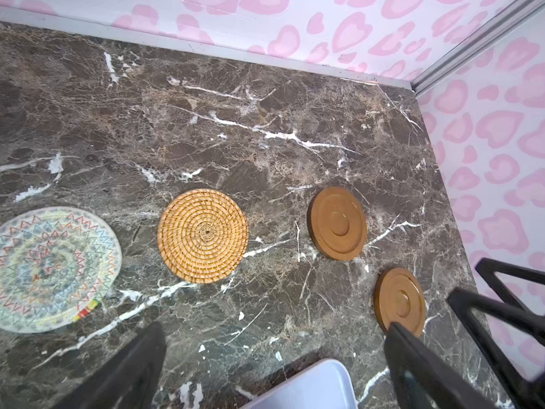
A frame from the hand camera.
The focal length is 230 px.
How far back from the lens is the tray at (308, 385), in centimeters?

28.8 cm, roughly.

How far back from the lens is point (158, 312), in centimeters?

24.5 cm, roughly.

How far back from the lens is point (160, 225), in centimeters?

26.1 cm, roughly.

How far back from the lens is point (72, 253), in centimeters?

22.2 cm, roughly.

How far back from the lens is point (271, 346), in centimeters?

28.5 cm, roughly.

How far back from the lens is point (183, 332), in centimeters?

25.0 cm, roughly.

